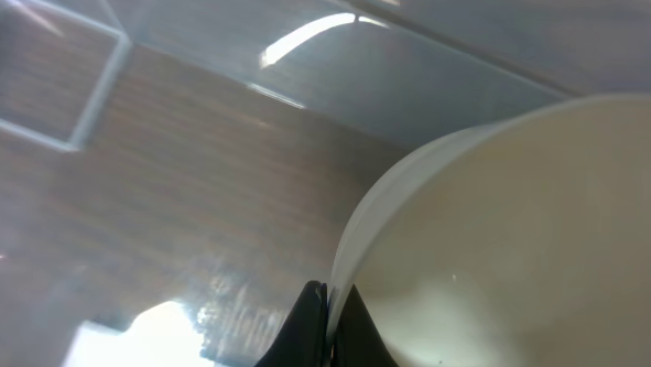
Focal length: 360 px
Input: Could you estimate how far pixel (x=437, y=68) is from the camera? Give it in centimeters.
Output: about 21.3 centimeters
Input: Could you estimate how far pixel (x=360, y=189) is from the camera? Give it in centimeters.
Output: about 19.5 centimeters
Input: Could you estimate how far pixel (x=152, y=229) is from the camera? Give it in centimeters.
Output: about 18.5 centimeters
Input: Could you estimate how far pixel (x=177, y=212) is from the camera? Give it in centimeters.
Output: about 18.5 centimeters
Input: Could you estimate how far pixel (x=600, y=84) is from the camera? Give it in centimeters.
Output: about 22.6 centimeters
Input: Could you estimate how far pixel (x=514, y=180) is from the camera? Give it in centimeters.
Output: about 10.6 centimeters
